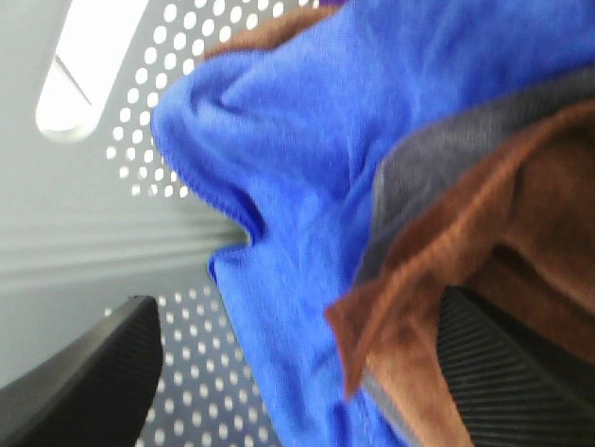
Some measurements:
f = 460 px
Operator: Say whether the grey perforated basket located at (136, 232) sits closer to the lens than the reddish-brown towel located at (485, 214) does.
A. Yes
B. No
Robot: B
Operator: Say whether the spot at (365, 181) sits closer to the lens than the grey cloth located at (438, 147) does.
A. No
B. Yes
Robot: A
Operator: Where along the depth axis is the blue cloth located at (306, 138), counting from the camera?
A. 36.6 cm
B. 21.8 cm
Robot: B
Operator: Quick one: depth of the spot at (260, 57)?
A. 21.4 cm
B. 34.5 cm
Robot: A
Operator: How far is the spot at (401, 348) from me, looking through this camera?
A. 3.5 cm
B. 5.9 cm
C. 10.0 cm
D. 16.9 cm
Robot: D
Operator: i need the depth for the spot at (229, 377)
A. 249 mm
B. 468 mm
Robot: A
